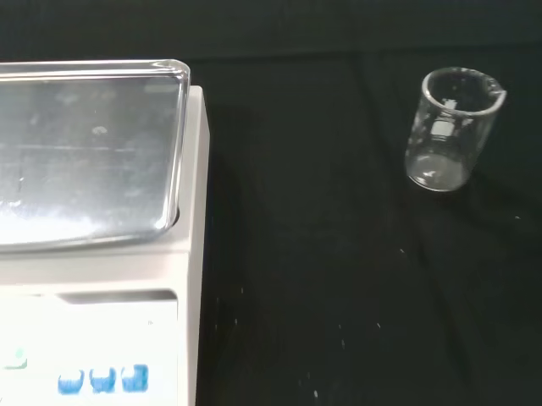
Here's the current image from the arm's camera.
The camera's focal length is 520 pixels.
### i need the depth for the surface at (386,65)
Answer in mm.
508mm

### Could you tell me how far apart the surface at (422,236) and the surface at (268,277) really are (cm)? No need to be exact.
12cm

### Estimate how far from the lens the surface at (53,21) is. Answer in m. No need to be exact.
0.56m

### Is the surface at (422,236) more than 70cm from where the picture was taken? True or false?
false

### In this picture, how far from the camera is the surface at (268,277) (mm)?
348mm

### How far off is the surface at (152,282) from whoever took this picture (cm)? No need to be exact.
28cm

